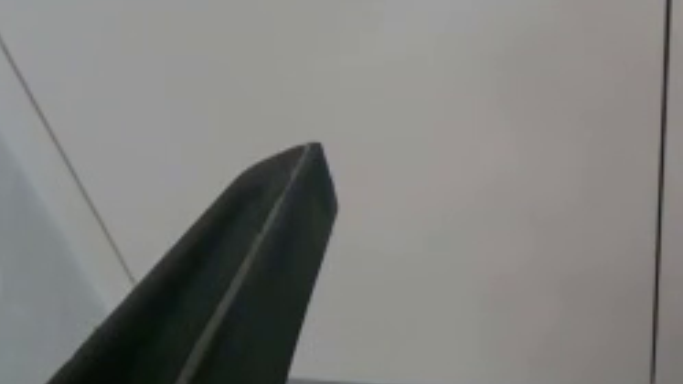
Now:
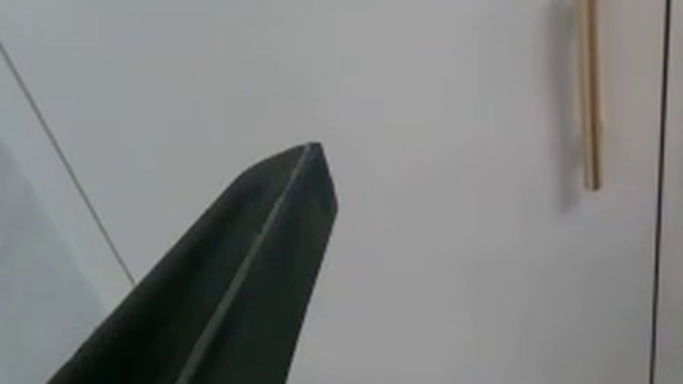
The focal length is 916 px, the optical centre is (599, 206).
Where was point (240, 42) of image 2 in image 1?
out of view
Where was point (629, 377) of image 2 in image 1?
[632, 202]
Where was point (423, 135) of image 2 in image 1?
out of view
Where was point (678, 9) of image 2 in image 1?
out of view
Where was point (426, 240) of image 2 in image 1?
out of view
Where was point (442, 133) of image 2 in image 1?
out of view
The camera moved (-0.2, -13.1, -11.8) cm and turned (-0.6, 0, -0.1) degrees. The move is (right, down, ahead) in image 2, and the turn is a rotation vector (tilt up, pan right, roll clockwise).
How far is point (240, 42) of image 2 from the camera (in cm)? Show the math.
In image 1: out of view, so can't triangulate
Depth ≈ 47.4 cm
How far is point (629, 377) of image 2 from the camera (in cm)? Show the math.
In image 1: (632, 202)
Lens distortion: small
Corrected for the turn = (632, 202) rotated by (0.6, 0, 0.1) degrees = (632, 192)
Parallax in y = 192 - 377 = -185 px
Pixels from centre = 192 - 206 = -14 px
Depth = (focal length × move down - pixels from centre × move ahead) / parallax = (916 × (-13.1) - (-14) × (-11.8)) / (-185) = (-11999.6 - 165.2) / (-185) = -12164.8 / (-185) = 65.8 cm
